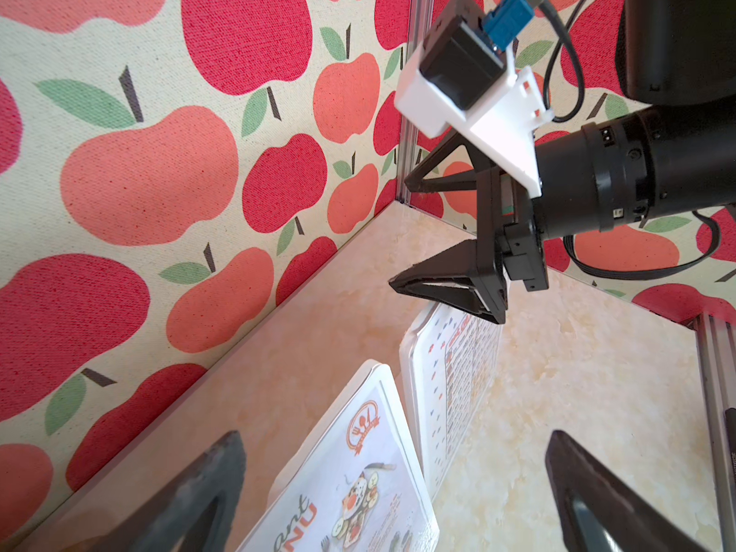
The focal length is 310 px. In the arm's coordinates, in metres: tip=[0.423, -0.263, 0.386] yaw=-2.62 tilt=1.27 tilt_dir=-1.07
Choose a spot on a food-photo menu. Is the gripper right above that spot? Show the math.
Food-photo menu: pixel (357, 482)
Spot straight below the gripper: below the image
Gap right in the image ~ -0.018 m
Gap up in the image ~ 0.022 m
Image right, in the arm's axes = (cos(yaw), sin(yaw)) = (cos(-2.62), sin(-2.62)) = (-0.867, -0.498)
Image up, in the arm's axes = (-sin(yaw), cos(yaw)) = (0.498, -0.867)
Move = gap right * image right + gap up * image up = -0.018 * (-0.867, -0.498) + 0.022 * (0.498, -0.867) = (0.027, -0.010) m
New position = tip + move = (0.423, -0.263) + (0.027, -0.010) = (0.450, -0.273) m
Length of the move = sqrt(0.027**2 + (-0.010)**2) = 0.029 m
Lined up (within 0.02 m)? 0.029 >= 0.02, so no
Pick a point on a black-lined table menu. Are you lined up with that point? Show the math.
Black-lined table menu: pixel (449, 382)
Spot straight below the gripper: below the image
Gap right in the image ~ 0.061 m
Gap up in the image ~ 0.112 m
Image right, in the arm's axes = (cos(yaw), sin(yaw)) = (cos(-2.62), sin(-2.62)) = (-0.867, -0.498)
Image up, in the arm's axes = (-sin(yaw), cos(yaw)) = (0.498, -0.867)
Move = gap right * image right + gap up * image up = 0.061 * (-0.867, -0.498) + 0.112 * (0.498, -0.867) = (0.003, -0.127) m
New position = tip + move = (0.423, -0.263) + (0.003, -0.127) = (0.426, -0.390) m
Length of the move = sqrt(0.003**2 + (-0.127)**2) = 0.127 m
Lined up (within 0.02 m)? 0.127 >= 0.02, so no
